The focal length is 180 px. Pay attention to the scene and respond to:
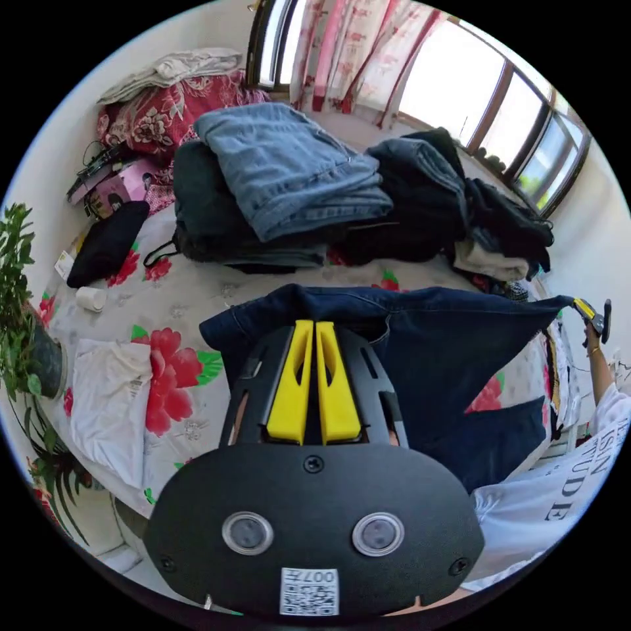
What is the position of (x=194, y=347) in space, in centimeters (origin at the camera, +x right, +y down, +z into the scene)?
(-29.9, 6.6, 37.9)

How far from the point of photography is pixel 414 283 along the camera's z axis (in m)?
0.600

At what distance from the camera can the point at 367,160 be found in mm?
362

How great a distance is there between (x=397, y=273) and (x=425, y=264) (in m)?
0.182

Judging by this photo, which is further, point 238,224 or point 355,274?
point 355,274

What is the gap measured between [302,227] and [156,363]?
1.523 ft

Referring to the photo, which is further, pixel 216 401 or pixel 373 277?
pixel 373 277

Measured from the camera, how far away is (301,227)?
331mm

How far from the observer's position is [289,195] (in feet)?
0.827

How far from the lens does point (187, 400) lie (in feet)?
1.066

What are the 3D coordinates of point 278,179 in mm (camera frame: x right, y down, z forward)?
(-67, -224, 240)

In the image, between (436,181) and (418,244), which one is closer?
(436,181)

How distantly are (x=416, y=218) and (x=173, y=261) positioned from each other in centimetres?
78.6

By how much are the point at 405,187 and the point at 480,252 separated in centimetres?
39.8

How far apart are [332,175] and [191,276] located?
0.461m

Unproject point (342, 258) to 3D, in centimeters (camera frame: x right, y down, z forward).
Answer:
(7.1, -19.8, 58.1)

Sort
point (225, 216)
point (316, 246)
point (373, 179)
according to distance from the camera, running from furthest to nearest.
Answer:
point (316, 246)
point (373, 179)
point (225, 216)

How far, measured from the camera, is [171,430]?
285 mm

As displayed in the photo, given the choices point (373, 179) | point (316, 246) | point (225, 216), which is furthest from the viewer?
point (316, 246)

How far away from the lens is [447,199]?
0.413 m

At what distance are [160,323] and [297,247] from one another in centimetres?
43.0

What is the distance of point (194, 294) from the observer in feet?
1.433

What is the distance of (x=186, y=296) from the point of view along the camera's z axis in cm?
42.9
